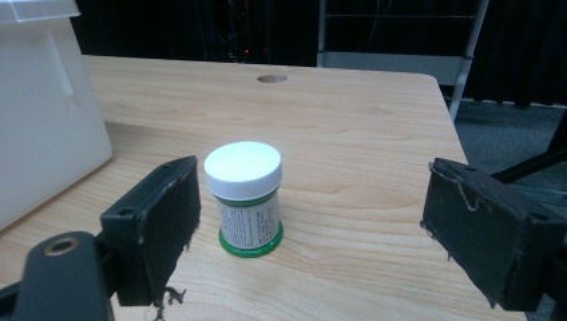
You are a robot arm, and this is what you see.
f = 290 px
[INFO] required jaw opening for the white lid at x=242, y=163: 0.038 metres.
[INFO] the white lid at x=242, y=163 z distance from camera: 0.151 metres.
